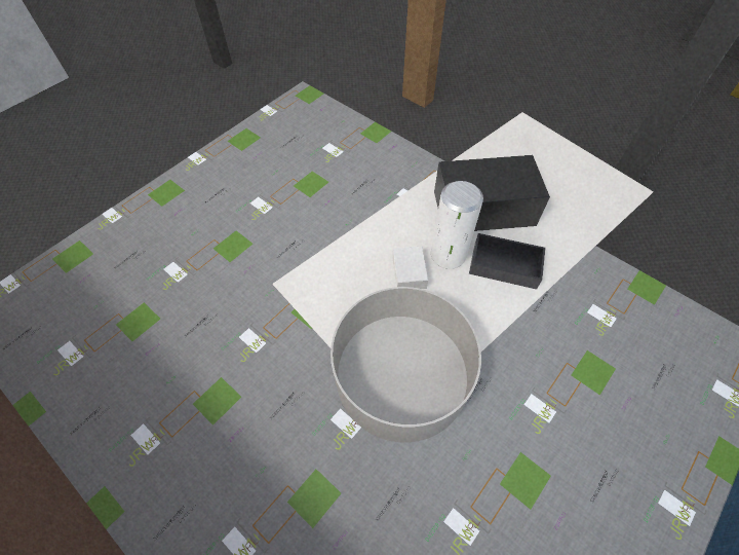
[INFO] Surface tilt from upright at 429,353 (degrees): 90 deg
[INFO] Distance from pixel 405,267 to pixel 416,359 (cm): 13 cm
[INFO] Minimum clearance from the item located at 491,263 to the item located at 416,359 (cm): 10 cm
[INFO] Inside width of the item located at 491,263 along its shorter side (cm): 5 cm
